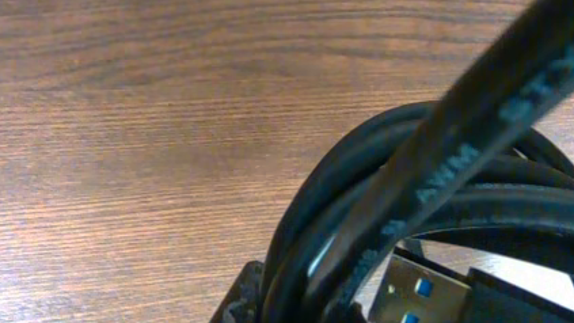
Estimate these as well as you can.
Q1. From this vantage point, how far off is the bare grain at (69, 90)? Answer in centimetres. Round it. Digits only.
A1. 21

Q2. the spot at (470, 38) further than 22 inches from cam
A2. No

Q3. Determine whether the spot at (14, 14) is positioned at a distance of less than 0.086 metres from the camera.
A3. No

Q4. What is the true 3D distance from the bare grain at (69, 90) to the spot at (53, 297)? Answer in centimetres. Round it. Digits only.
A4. 10

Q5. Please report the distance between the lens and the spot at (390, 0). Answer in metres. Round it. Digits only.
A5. 0.23

